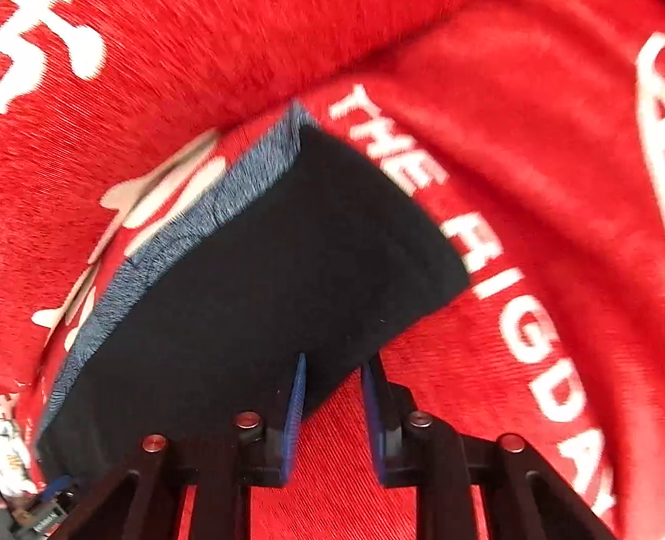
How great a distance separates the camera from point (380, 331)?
0.139 metres

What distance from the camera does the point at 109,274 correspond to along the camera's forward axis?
0.797ft

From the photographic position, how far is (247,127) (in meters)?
0.212

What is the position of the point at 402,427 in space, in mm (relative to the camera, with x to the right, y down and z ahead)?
(19, 43, 76)

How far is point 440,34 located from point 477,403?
0.243 metres

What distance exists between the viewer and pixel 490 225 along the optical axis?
5.88 inches

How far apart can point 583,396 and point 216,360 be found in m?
0.199

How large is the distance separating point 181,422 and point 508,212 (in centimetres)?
22.6

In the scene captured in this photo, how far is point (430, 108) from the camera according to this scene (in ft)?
0.587

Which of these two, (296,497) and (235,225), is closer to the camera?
(296,497)

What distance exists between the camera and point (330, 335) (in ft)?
0.479

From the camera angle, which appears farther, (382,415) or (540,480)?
(382,415)

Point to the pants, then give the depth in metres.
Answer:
[258, 266], 0.172 metres

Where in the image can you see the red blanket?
[566,190]

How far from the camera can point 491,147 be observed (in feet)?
0.506

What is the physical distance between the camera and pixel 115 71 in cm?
12.7

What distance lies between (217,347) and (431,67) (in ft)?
0.757

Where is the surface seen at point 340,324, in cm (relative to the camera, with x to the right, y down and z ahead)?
(0.4, 2.6, 14.7)
